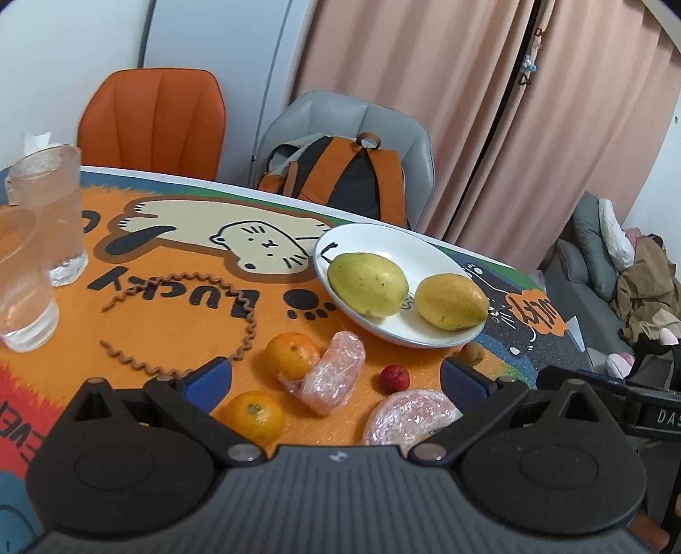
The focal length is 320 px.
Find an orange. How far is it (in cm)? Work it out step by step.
Position in the image: (292, 354)
Edge pixels: (272, 373), (308, 337)
Apparent span = √((308 − 272)² + (373 − 337)²) = 51 px
Physical span ≈ 3.8 cm
Depth = focal length × physical span / apparent span = 320 × 3.8 / 51 = 23.8 cm
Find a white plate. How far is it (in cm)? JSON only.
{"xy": [419, 258], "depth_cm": 41.5}
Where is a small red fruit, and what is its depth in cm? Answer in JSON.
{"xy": [393, 377], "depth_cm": 25.5}
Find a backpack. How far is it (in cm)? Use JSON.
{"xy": [334, 171], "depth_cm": 71.5}
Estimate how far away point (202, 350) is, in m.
0.241
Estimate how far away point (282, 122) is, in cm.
75.7
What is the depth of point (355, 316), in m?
0.274
